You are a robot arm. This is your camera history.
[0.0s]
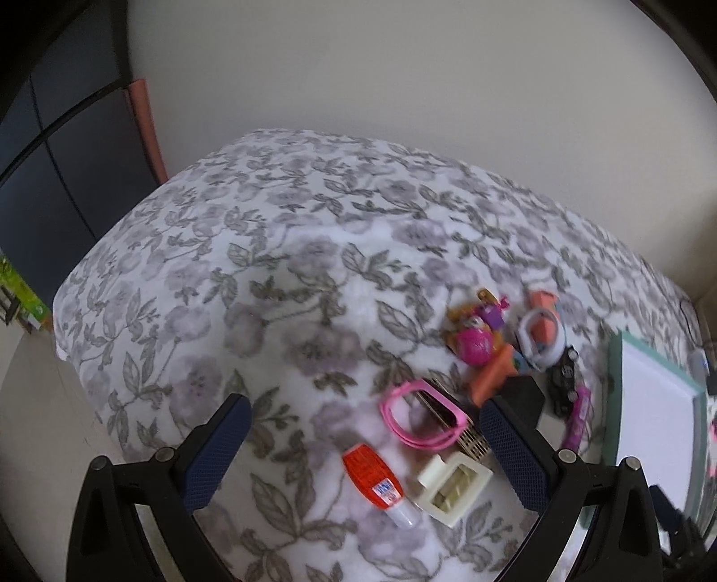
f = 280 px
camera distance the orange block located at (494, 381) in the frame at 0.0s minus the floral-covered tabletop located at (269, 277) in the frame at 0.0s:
-8.5 cm
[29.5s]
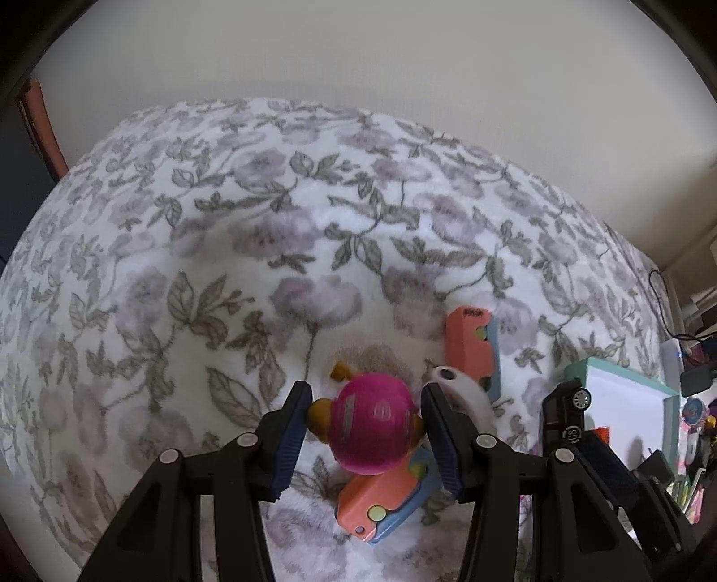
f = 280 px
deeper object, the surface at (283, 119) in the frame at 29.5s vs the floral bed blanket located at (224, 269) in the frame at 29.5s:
the surface at (283, 119) in the frame at 29.5s
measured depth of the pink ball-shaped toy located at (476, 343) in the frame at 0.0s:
21.2 cm
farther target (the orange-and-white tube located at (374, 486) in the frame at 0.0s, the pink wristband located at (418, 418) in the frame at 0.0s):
the pink wristband
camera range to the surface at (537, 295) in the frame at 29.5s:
23.0 cm
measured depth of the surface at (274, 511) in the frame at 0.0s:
16.4 cm
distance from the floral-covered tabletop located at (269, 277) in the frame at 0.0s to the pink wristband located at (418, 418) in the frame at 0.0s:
21.2 cm
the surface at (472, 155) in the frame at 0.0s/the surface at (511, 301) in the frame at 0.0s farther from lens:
the surface at (472, 155) in the frame at 0.0s
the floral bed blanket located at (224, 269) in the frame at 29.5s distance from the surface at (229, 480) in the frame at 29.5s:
18.1 cm
